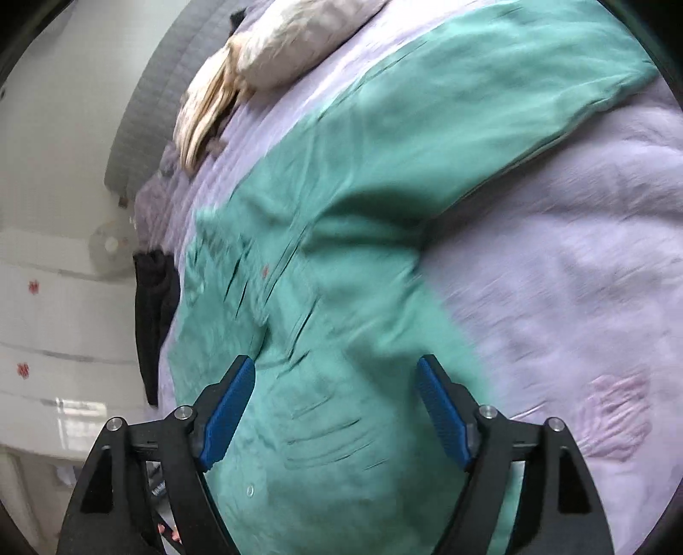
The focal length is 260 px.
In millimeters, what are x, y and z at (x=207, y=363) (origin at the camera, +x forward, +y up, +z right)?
(361, -113, -200)

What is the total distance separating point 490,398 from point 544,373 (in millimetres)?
33

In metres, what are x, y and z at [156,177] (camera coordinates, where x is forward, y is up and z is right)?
(1.146, 0.653, -1.038)

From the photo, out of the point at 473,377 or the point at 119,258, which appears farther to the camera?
the point at 119,258

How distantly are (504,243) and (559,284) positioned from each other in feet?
0.134

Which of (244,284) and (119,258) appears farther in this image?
(119,258)

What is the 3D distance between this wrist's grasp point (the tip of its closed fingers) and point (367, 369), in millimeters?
51

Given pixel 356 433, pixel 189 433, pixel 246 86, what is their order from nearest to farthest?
pixel 189 433, pixel 356 433, pixel 246 86

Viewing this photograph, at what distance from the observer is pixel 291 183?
0.758 feet

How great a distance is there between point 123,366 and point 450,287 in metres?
2.224

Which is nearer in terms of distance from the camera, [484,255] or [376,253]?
[484,255]

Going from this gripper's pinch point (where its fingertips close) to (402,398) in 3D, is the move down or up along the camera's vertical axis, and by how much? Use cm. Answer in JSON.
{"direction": "down", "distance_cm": 3.2}

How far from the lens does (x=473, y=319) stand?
0.134 metres

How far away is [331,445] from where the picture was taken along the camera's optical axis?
0.598 ft

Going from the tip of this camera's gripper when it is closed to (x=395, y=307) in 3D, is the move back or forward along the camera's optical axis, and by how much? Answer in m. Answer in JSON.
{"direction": "forward", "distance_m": 0.034}

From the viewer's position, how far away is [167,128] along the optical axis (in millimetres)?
1111

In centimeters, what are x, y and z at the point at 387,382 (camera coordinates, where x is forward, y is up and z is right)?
(16.1, -5.9, 3.3)

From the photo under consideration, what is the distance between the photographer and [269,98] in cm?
38.9

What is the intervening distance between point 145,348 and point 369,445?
684mm

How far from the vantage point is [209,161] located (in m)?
0.568

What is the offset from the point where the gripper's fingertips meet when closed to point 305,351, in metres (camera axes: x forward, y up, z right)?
(0.081, -0.014, -0.027)

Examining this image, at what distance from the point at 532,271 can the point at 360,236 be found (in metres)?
0.114

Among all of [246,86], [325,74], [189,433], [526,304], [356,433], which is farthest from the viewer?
[246,86]

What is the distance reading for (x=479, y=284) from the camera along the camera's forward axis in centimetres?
13.5

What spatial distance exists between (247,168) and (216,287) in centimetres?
19.0

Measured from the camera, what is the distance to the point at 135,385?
57.67 inches

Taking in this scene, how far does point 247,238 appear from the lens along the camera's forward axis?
282mm
